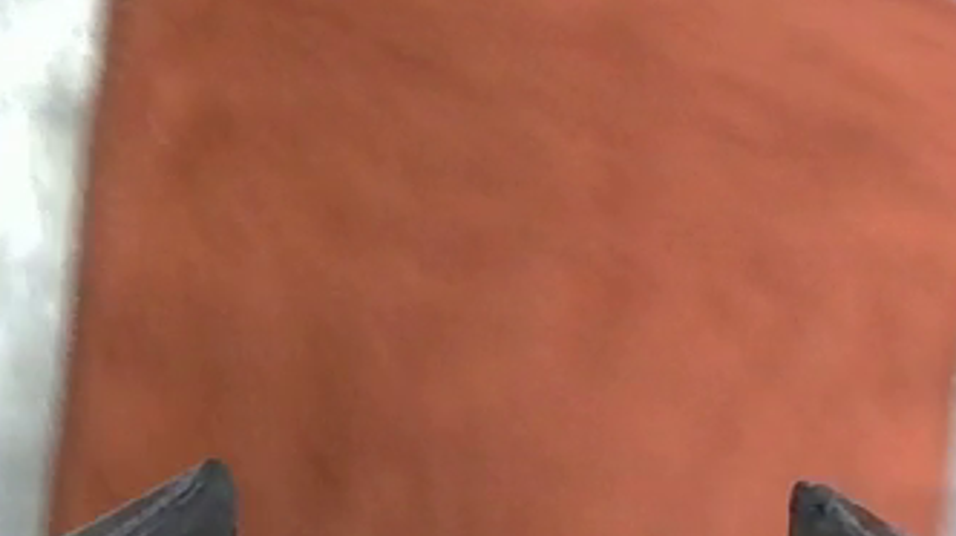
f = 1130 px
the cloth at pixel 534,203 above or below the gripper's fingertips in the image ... above
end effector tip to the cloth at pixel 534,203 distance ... 17 centimeters
